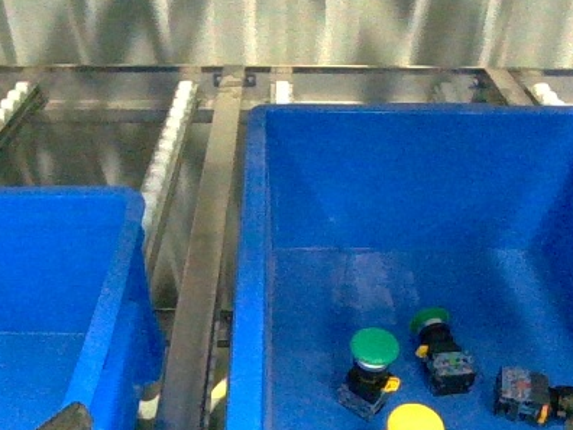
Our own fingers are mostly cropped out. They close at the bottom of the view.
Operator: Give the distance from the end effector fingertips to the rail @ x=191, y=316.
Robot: The straight-line distance between the gripper tips and the rail @ x=191, y=316 is 42.5 centimeters.
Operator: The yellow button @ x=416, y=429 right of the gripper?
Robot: Yep.
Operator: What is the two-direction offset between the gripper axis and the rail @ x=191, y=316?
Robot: The sideways and vertical offset from the gripper's axis to the rail @ x=191, y=316 is 7.8 centimeters left and 20.6 centimeters down.
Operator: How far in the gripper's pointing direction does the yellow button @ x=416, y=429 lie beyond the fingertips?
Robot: Projected onto the approach axis, the distance from the fingertips to the yellow button @ x=416, y=429 comes to 22.4 centimeters.
